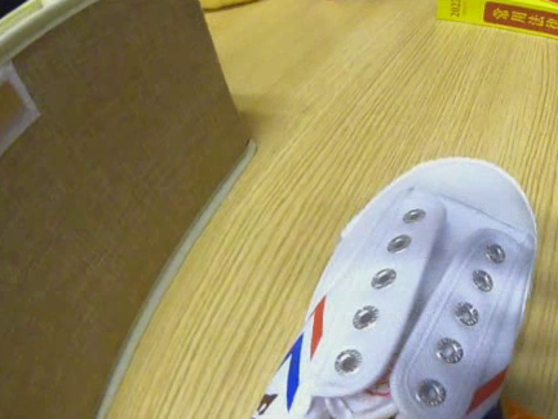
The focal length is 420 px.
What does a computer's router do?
Passes data between networks

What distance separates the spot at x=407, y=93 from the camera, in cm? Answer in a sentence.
The camera is 31.1 cm from the spot at x=407, y=93.

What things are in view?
A shoe, a brown panel with a pale rim, a yellow and red book-like item, a tabletop

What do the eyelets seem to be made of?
They seem to be made of shiny metal.

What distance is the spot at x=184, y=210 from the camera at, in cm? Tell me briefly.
About 26.0 cm from the camera.

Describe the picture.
A white shoe with red and blue stripes and no laces sits on a wood-grain surface beside a brown panel with a pale rim, with a yellow and red item at the top right.

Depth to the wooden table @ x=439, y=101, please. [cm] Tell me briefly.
29.5 cm.

